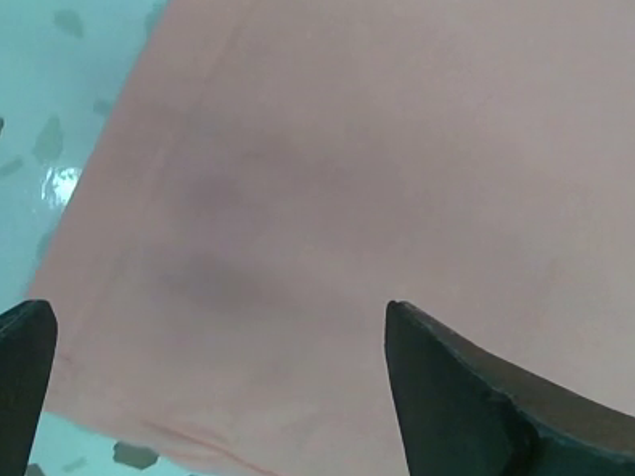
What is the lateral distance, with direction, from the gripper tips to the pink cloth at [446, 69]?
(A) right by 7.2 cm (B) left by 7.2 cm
(A) right by 7.2 cm
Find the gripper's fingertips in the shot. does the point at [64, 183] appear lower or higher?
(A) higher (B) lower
(A) higher
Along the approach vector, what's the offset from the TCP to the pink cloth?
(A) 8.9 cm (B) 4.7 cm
(A) 8.9 cm
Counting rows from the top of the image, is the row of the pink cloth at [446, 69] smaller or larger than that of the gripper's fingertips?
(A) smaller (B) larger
(A) smaller
